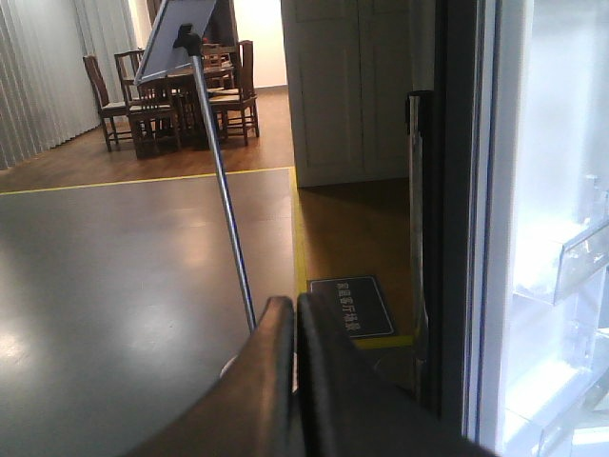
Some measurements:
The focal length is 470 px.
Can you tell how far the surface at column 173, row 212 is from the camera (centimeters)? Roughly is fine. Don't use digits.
Three hundred sixteen centimetres.
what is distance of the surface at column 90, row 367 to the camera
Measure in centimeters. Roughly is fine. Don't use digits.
One hundred sixty-nine centimetres.
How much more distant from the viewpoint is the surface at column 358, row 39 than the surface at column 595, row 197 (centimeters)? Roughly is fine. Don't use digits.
Two hundred twenty-seven centimetres.
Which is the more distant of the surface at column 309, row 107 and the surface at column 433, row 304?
The surface at column 309, row 107.
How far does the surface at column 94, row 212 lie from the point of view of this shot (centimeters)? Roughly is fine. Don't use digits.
Three hundred thirty-three centimetres.
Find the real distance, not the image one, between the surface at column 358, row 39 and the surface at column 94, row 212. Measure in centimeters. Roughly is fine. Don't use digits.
Two hundred fifteen centimetres.
